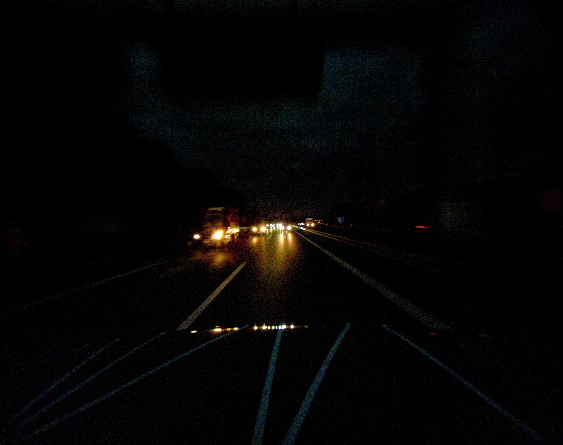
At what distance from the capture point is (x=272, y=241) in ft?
57.9

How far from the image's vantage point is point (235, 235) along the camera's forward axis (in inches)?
684

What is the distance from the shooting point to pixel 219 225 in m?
15.0

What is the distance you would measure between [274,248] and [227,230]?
433 cm

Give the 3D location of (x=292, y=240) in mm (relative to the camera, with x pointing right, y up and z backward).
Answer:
(924, -1443, -18118)

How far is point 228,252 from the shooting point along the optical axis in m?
11.9

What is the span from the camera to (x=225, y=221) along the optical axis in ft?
47.9

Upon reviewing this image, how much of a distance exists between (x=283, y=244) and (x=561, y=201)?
84.9 m

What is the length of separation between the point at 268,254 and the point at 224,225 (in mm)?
5333

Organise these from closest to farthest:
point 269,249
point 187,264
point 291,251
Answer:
1. point 187,264
2. point 291,251
3. point 269,249

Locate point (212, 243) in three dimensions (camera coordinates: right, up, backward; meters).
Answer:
(-4.64, -1.27, -13.18)

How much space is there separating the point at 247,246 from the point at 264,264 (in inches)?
255

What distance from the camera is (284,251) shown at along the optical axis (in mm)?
11464

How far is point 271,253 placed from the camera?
422 inches

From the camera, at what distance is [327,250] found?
11.6 meters

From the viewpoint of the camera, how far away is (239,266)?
25.7 feet

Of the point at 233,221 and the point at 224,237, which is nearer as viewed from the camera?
the point at 224,237

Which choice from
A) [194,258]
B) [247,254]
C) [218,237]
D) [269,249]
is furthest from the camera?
[218,237]

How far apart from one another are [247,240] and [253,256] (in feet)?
29.9

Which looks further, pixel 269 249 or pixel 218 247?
pixel 218 247

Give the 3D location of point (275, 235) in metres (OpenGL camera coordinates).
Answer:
(-0.88, -1.39, -25.52)

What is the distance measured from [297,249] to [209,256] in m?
5.03

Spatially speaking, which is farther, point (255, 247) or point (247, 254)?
point (255, 247)
